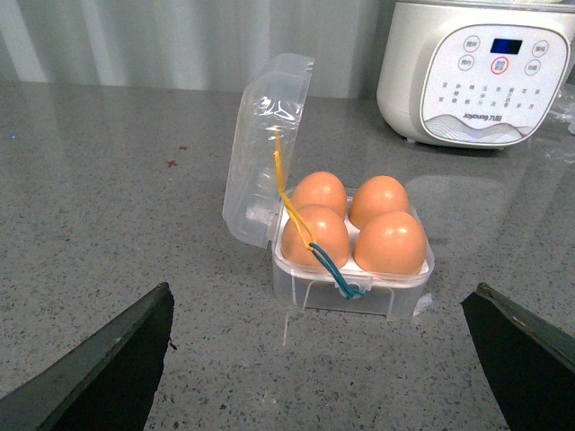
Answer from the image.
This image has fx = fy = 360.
How far does the hand need to go straight ahead to be even with the box seen at (256,217) (cm)?
Answer: 9.5 cm.
Compute the lateral displacement of the box seen at (256,217) from the center of the fingertips. (Unit: cm)
Answer: Left 2.5 cm.
